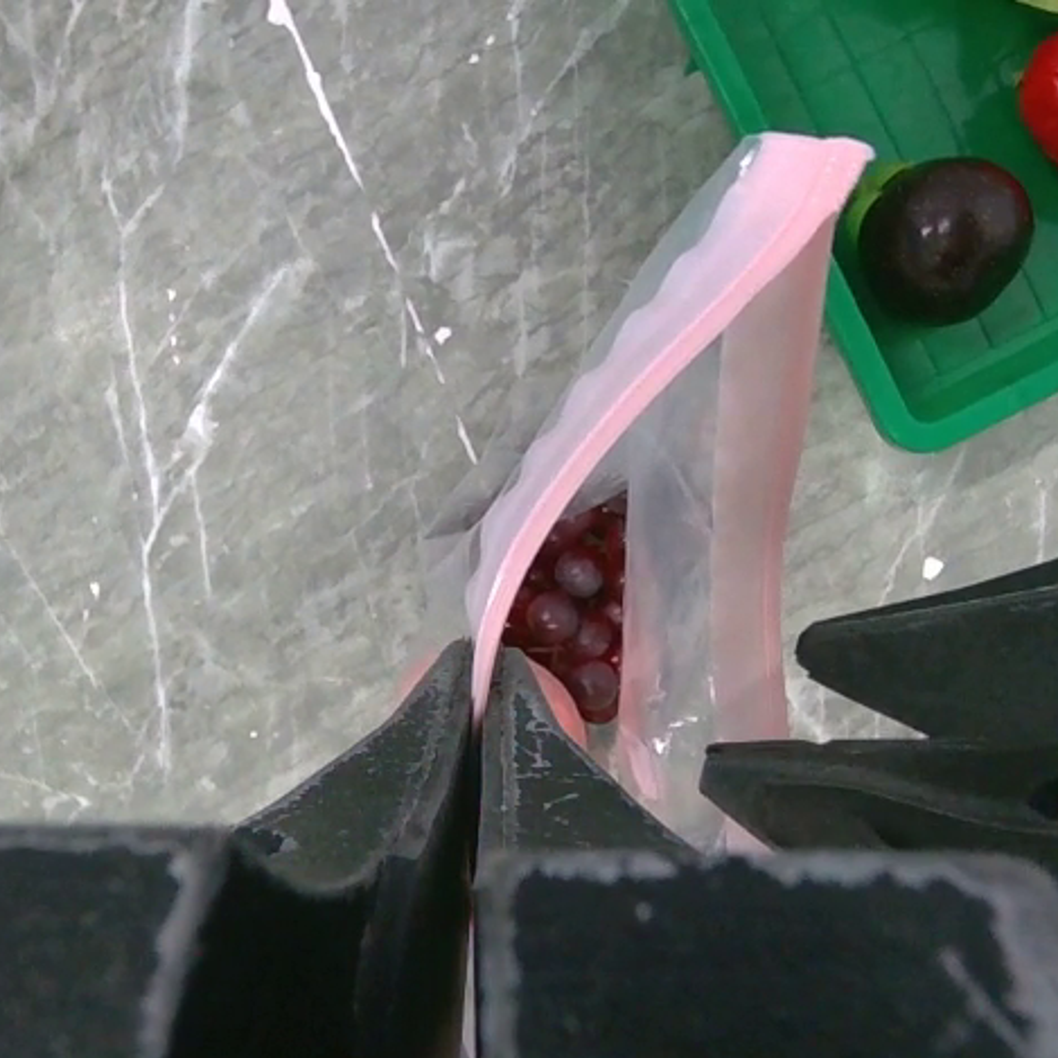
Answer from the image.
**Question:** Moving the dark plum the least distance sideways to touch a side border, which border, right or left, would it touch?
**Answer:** Right.

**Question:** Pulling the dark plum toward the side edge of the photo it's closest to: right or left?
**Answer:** Right.

